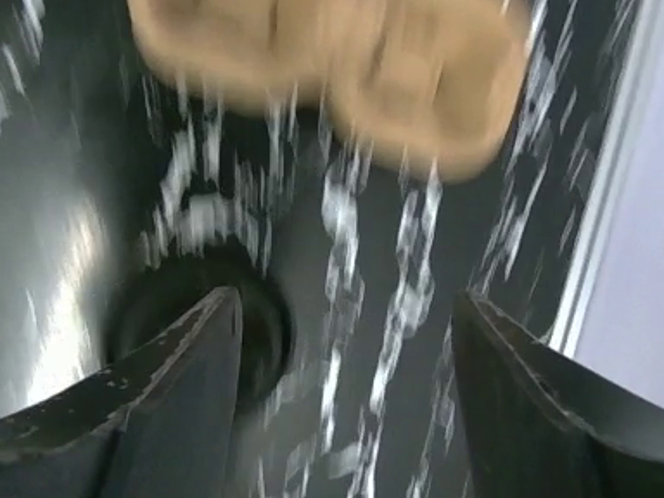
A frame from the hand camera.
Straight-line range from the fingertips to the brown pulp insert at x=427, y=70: 0.285 meters.
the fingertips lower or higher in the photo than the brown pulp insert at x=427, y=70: Lower.
